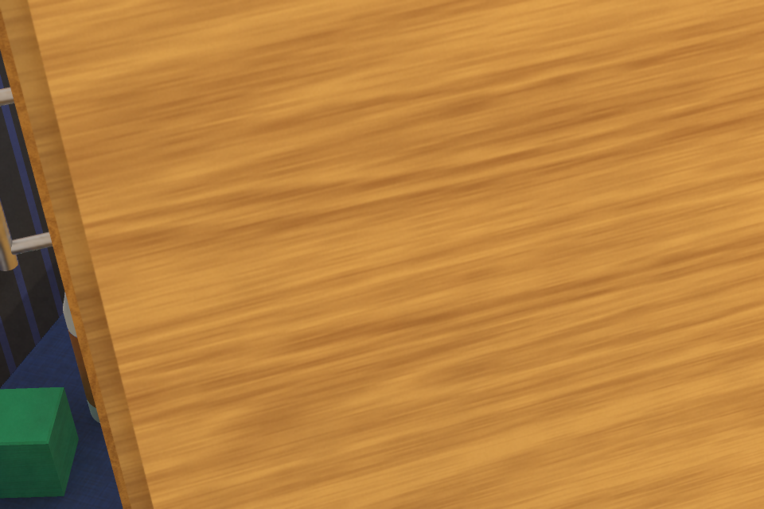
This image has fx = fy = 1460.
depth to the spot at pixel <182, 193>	0.348 metres
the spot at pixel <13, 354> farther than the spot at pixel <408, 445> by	0.795 metres
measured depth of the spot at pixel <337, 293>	0.381 metres
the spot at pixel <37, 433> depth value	0.937 metres
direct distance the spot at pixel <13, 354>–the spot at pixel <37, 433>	0.296 metres
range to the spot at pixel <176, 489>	0.405 metres
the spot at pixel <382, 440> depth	0.419 metres
